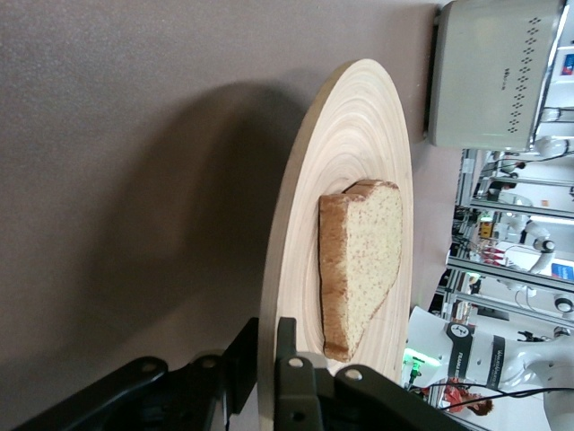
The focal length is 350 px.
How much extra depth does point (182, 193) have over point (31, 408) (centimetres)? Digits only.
4.7
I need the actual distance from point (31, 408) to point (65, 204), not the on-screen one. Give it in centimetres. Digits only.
8.3
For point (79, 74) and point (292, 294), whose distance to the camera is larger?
point (292, 294)
